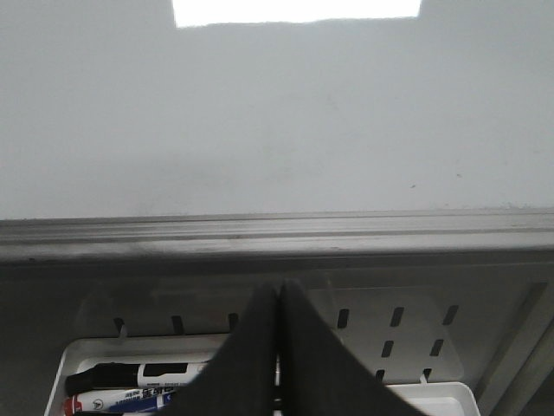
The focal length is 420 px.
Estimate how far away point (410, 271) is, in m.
0.212
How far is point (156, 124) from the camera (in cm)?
20.4
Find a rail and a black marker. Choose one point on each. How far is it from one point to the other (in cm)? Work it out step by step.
Rail: pixel (277, 232), depth ~ 19.6 cm
Black marker: pixel (138, 375), depth ~ 29.2 cm
Difference in the image plane ~ 14.2 cm
Depth difference = 29.2 - 19.6 = 9.6 cm
Distance = sqrt(difference in the image plane**2 + depth difference**2) = sqrt(14.2**2 + 9.6**2) = 17.1 cm
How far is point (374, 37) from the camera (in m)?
0.209
